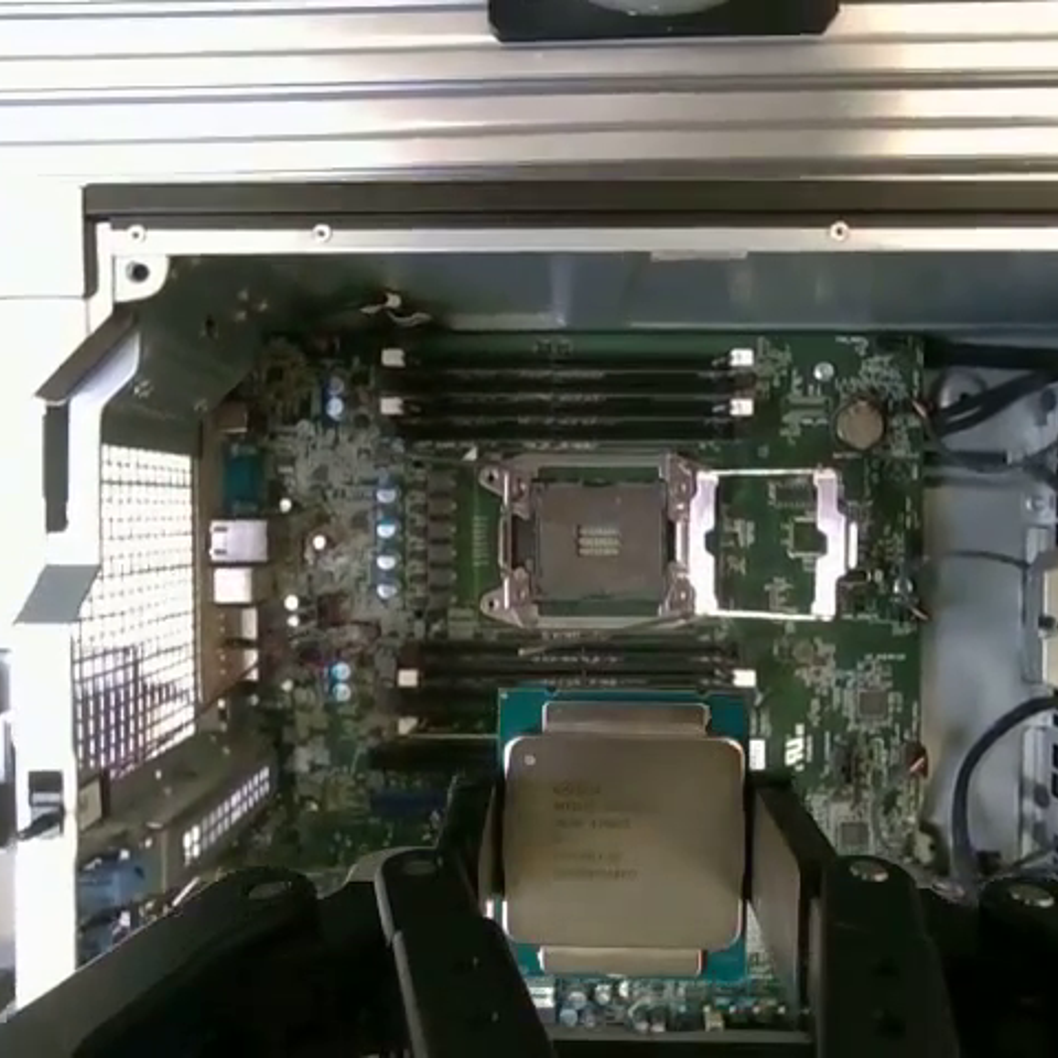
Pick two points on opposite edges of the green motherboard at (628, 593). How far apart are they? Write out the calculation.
True span ~ 27.5 cm
Edge pixels: (283, 609), (913, 581)
Span in the image = sqrt((913 - 283)**2 + (609 - 581)**2) = 631 px
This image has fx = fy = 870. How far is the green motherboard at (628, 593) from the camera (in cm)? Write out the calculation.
Distance from the camera = focal length * true span / span in the image = 870 * 27.5 / 631 = 37.9 cm
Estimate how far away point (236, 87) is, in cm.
22.8
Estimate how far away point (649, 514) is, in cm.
37.9
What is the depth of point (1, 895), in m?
0.407
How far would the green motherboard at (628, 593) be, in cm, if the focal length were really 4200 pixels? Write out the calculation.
Distance from the camera = focal length * true span / span in the image = 4200 * 27.5 / 631 = 183.0 cm
